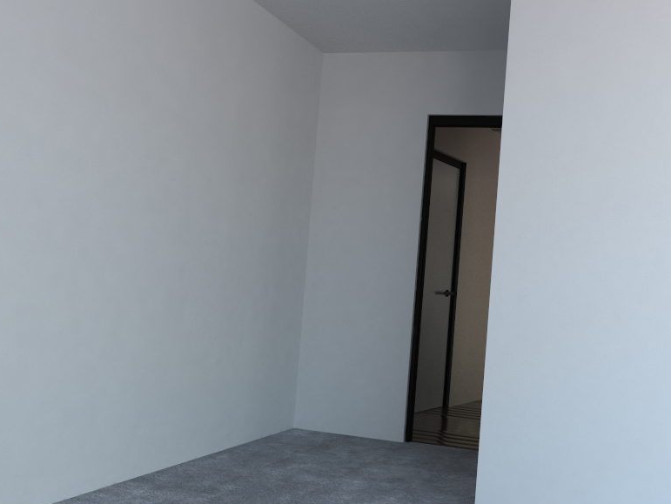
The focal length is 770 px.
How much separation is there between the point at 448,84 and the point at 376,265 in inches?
49.2

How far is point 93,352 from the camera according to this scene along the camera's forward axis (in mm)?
3405

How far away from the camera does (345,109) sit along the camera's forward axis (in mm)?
5133

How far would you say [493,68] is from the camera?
4.73 metres

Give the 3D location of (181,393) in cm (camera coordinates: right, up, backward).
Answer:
(-76, -71, -398)

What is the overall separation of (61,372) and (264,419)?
1727 millimetres

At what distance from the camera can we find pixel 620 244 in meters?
2.86

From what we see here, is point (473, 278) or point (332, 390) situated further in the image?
point (473, 278)

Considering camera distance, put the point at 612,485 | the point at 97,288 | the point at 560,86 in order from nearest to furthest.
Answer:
the point at 612,485
the point at 560,86
the point at 97,288

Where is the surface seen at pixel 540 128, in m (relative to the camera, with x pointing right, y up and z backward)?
(0.84, 0.51, -3.08)

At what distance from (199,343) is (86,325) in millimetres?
829

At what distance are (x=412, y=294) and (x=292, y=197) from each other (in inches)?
38.5

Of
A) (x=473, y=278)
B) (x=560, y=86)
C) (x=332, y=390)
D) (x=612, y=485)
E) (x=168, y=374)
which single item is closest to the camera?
(x=612, y=485)

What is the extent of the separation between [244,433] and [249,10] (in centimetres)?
239

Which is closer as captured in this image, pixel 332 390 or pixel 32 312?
pixel 32 312

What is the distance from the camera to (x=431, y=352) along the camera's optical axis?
20.3ft

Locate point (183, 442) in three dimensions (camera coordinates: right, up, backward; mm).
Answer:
(-763, -968, -4014)

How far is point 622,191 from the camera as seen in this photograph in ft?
9.43

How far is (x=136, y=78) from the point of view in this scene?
11.7 ft

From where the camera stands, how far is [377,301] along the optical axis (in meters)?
4.94

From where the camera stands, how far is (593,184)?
294 centimetres

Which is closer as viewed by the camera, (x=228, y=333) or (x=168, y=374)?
(x=168, y=374)

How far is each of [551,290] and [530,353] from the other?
27 cm
